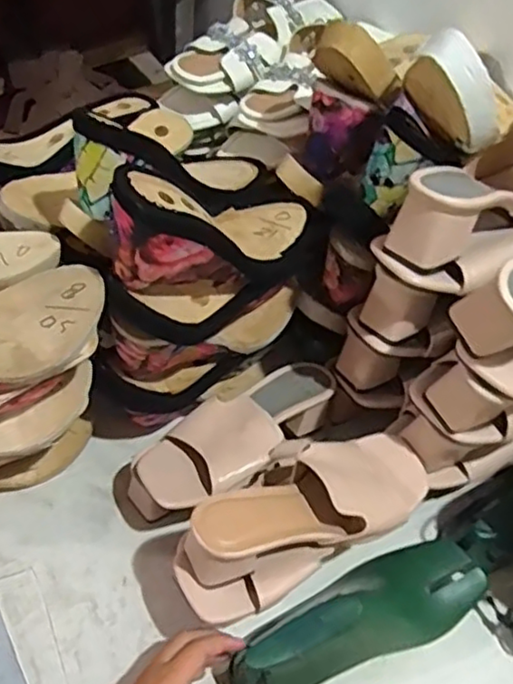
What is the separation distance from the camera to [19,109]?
3.292 feet

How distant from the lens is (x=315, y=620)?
0.53m

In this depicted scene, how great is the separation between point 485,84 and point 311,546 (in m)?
0.38

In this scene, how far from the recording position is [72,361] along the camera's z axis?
0.51 meters

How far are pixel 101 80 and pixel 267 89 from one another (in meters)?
0.47

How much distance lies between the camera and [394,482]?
0.60 meters

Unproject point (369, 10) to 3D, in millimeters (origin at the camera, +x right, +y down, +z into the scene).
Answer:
(123, -387, 802)

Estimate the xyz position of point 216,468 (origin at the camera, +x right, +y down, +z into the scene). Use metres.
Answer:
(-0.042, 0.121, 0.601)

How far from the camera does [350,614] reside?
0.53m

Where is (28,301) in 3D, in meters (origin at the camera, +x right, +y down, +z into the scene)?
(-0.191, -0.033, 0.506)

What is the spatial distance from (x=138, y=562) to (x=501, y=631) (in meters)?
0.34

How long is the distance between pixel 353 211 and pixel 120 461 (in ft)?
1.17

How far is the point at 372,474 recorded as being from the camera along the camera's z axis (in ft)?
1.94

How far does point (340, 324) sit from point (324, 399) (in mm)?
81

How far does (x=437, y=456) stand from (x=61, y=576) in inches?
14.60

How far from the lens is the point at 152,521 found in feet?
2.10

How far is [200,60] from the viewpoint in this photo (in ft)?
2.47

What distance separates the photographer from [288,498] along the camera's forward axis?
0.55 meters
